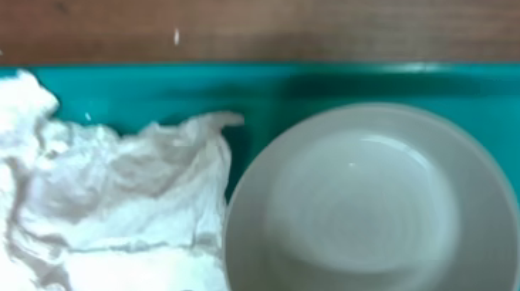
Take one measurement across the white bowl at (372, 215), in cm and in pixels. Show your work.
True size: about 12.1 cm
Opposite edges: (230, 289), (514, 197)
Apparent size = sqrt((514 - 230)^2 + (289 - 197)^2) = 299 px
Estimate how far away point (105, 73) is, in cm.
22.0
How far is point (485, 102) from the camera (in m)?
0.222
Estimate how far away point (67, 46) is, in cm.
23.5
